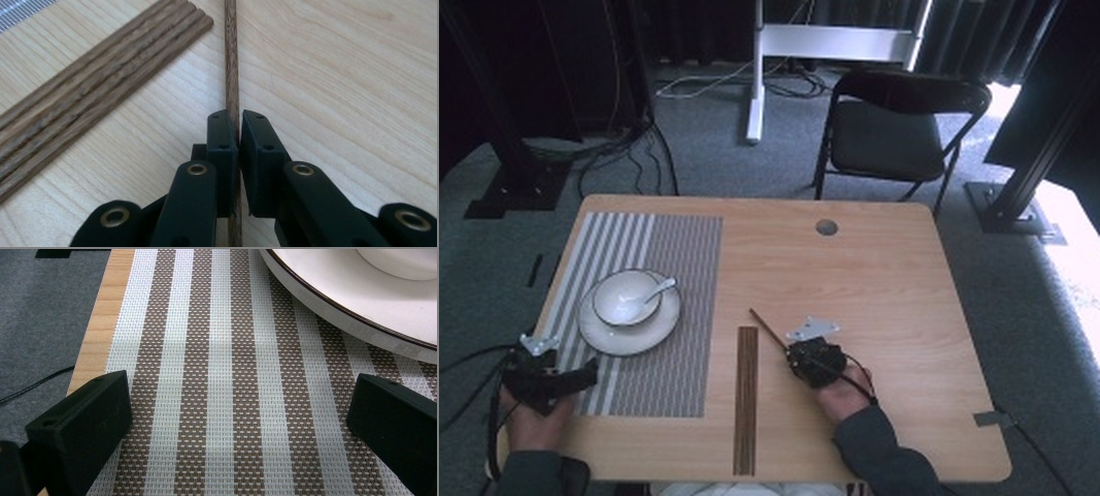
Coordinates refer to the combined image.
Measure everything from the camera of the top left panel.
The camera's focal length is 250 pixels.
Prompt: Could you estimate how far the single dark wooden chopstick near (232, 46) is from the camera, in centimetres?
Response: 13.3 centimetres.

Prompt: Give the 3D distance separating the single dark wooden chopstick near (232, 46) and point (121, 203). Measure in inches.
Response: 3.9 inches.

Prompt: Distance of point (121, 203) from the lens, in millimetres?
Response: 61 millimetres.

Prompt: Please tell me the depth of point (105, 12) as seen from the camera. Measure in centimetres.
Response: 14.7 centimetres.

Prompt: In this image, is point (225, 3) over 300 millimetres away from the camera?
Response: No.

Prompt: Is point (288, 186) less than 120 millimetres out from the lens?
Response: Yes.

